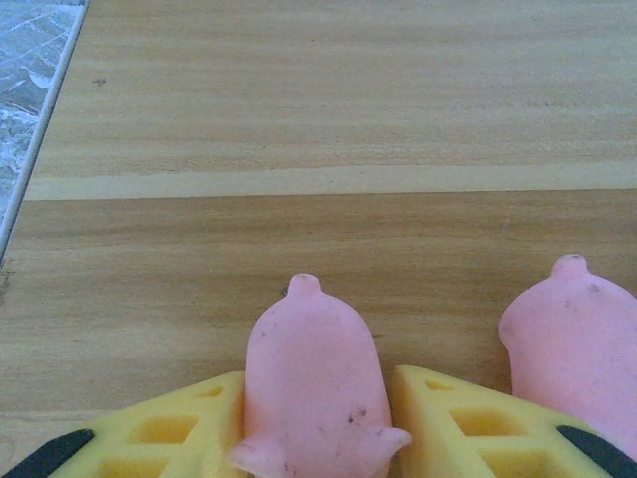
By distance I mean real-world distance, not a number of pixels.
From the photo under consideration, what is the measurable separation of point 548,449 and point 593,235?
0.260 ft

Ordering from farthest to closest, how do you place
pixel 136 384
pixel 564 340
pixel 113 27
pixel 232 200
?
pixel 113 27 → pixel 232 200 → pixel 136 384 → pixel 564 340

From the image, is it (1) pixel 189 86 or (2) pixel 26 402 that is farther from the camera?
(1) pixel 189 86

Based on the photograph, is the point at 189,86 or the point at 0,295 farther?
the point at 189,86

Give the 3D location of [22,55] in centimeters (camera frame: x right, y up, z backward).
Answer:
(-28.5, 17.6, -36.9)

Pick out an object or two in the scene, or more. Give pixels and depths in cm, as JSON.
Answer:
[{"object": "pink rounded plastic blob", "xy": [312, 338], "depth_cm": 7.8}]

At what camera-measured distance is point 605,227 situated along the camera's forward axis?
0.114 m

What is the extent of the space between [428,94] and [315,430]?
0.114 meters

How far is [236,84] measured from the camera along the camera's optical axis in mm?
139

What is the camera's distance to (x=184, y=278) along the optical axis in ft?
0.361

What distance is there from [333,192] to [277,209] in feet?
0.060

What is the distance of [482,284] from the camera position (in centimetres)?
10.8

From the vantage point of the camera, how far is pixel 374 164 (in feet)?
0.407

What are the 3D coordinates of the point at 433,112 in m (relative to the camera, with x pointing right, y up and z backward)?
(0.039, 0.043, -0.132)

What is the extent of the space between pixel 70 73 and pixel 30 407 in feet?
0.378

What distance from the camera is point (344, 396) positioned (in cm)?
7.3

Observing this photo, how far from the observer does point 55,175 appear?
0.408 feet

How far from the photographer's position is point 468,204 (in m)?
0.118
